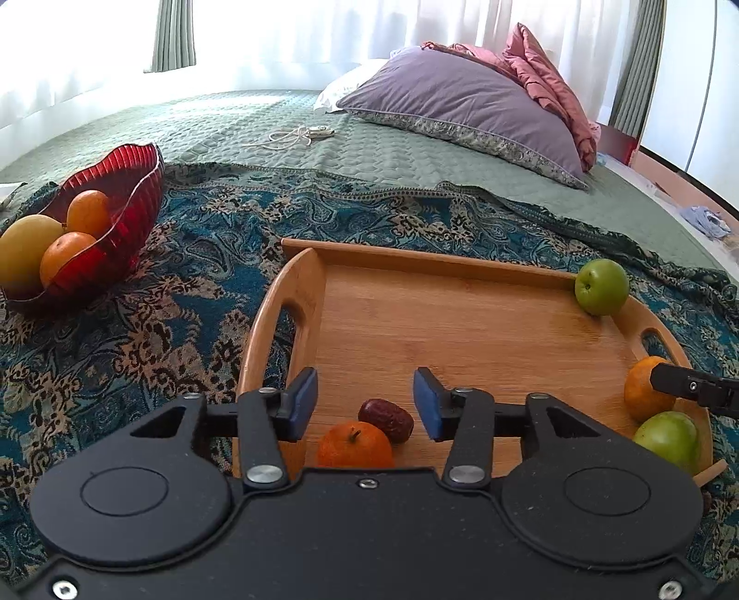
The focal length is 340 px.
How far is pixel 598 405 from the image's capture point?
0.21 m

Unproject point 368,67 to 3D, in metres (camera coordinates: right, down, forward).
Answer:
(0.004, -0.695, 0.909)

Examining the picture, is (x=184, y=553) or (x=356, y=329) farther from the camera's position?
(x=356, y=329)

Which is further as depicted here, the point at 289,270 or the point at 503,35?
the point at 503,35

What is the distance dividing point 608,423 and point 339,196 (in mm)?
380

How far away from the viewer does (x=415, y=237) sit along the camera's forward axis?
370 millimetres

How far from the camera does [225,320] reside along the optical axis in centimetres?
23.6

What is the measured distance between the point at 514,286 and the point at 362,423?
0.22 meters

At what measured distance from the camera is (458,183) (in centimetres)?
56.1

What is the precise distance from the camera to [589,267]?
0.919 feet

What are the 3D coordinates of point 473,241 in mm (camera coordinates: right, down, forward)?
(121, -56, 378)

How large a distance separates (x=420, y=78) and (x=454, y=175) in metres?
0.39

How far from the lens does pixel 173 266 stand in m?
0.28

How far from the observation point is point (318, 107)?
0.92 metres

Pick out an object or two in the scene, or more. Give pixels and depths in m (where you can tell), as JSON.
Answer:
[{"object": "cord", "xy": [296, 136]}, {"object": "small tangerine", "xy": [354, 446], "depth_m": 0.147}, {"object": "dark red date", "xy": [386, 414], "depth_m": 0.172}, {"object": "purple pillow", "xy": [462, 106], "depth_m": 0.745}, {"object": "red glass bowl", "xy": [116, 217]}, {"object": "wooden tray", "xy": [462, 333], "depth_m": 0.254}]

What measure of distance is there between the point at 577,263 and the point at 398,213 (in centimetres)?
24.4

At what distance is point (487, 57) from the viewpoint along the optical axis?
2.903 ft

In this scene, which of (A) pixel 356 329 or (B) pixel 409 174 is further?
(B) pixel 409 174
